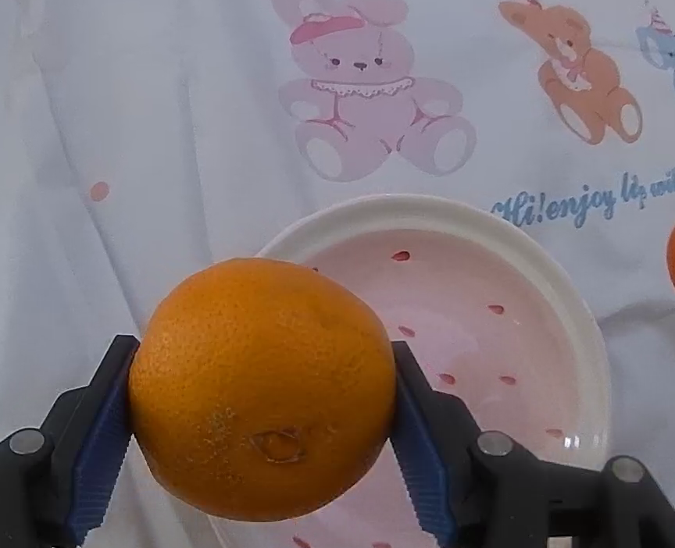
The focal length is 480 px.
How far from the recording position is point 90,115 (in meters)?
0.219

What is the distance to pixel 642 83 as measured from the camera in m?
0.315

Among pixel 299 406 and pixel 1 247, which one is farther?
pixel 1 247

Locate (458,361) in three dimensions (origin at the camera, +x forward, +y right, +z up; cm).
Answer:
(23.1, 6.0, -4.3)

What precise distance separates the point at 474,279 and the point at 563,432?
93 millimetres

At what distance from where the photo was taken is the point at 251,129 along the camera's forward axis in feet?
0.791

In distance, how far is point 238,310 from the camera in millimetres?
92

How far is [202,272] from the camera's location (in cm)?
10.3

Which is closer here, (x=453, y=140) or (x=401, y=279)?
(x=401, y=279)

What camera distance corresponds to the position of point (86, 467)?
0.228ft

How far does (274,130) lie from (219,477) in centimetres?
19.7

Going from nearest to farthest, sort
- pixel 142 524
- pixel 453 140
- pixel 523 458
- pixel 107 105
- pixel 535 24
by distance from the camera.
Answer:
1. pixel 523 458
2. pixel 142 524
3. pixel 107 105
4. pixel 453 140
5. pixel 535 24

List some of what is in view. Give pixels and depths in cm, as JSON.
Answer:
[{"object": "pink bowl", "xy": [580, 350], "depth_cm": 22.3}]

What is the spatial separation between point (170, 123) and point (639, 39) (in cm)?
40.3

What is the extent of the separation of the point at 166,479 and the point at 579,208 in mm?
263

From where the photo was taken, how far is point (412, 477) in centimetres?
9.0

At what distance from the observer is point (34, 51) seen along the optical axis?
22.0 centimetres

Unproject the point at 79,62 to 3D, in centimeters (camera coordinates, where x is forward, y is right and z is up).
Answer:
(22.5, -14.4, 12.0)
